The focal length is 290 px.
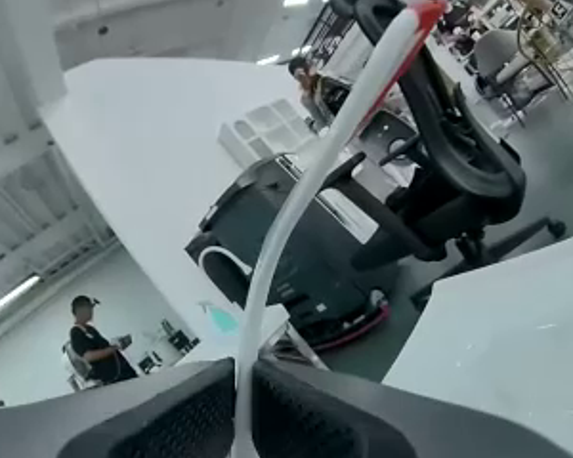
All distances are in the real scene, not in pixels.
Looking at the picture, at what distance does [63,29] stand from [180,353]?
17.840ft

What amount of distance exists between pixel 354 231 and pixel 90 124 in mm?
1796

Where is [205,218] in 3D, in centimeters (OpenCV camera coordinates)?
(-44.0, -5.7, 152.9)

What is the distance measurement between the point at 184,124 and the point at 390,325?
103.88 inches

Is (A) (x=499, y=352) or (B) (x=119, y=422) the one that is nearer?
(B) (x=119, y=422)

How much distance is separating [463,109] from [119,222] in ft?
5.414

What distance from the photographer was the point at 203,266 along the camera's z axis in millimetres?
1113

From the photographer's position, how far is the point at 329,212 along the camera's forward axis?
1594 millimetres

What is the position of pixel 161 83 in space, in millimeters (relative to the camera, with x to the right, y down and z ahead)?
(-1420, -1712, 2941)

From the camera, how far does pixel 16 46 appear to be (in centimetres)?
98.3

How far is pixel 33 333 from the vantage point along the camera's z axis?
3.051 metres

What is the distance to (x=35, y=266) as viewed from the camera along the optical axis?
307.1 centimetres

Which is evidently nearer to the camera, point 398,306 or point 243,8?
point 398,306

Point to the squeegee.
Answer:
(268, 262)

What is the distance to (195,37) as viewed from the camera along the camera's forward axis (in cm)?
617.0

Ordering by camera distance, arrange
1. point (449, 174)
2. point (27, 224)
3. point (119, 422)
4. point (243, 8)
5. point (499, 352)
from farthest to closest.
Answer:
point (243, 8), point (27, 224), point (449, 174), point (499, 352), point (119, 422)

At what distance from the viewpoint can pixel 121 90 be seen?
8.694ft

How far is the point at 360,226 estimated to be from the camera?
1.700m
